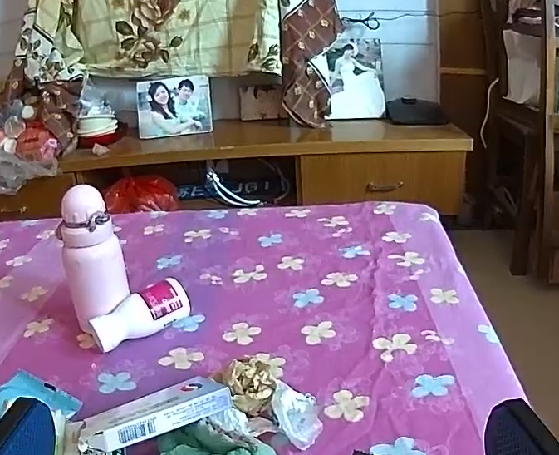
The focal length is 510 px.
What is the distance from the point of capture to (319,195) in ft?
5.12

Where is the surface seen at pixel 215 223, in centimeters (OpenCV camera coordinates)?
(-10.5, -0.7, 83.8)

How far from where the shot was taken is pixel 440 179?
1.53 m

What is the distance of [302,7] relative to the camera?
145.8 cm

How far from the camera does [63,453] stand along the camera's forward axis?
33.2 centimetres

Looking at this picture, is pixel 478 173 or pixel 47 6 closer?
pixel 47 6

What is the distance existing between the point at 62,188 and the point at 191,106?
50.1cm

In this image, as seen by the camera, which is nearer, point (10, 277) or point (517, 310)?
point (10, 277)

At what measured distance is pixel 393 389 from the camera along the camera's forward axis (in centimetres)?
44.2

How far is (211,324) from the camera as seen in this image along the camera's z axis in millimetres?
563

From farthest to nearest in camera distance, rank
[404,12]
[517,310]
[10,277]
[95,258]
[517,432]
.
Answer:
[404,12], [517,310], [10,277], [95,258], [517,432]

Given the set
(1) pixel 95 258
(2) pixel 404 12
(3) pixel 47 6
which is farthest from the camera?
(2) pixel 404 12

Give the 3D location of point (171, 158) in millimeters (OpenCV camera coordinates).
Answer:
(-323, -209, 1514)

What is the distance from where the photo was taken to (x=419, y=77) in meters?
1.72

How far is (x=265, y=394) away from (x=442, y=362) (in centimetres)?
19.1

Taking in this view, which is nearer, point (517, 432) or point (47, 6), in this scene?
point (517, 432)

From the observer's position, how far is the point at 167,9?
1544mm

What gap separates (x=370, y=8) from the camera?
1.65 meters

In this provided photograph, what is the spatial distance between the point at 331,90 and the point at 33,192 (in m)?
1.05

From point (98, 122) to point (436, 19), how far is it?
1.21 meters

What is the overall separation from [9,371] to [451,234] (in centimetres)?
157.4

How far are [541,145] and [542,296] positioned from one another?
43.7 cm

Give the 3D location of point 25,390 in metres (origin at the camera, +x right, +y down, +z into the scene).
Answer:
(-0.216, 0.137, 0.383)
